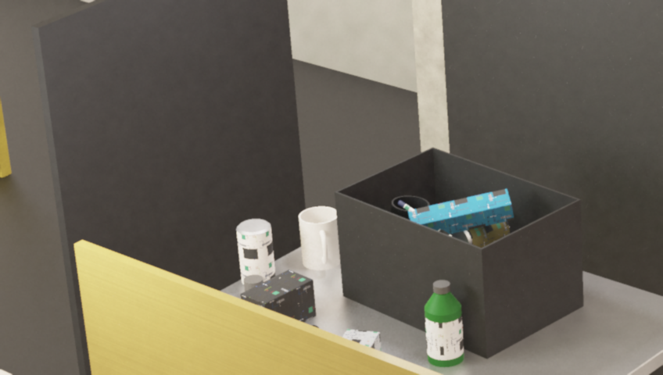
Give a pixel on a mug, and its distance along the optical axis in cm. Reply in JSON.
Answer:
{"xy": [319, 238], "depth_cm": 432.7}

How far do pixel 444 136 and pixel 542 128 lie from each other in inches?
93.90

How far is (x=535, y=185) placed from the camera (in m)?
4.123

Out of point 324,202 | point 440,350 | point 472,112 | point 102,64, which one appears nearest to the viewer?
point 440,350

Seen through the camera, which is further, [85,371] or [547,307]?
[85,371]

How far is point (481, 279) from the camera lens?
392.4cm

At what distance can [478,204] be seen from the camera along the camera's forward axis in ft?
13.417

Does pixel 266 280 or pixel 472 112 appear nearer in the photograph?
pixel 266 280

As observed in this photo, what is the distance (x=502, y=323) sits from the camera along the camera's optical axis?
3.990 m

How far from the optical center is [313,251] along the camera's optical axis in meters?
4.342

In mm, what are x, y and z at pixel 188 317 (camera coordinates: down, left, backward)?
(225, 246, -3846)

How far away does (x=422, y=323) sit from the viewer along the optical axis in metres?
4.094

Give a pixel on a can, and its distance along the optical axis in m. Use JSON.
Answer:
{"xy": [256, 249], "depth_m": 4.264}

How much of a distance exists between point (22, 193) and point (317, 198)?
94.5 cm

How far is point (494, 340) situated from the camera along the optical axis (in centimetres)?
398.8

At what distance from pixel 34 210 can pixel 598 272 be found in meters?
2.697

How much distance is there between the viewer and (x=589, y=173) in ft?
14.803

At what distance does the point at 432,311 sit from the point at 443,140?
3039 mm

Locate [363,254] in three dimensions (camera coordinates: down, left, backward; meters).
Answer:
(0.125, -0.059, -4.157)
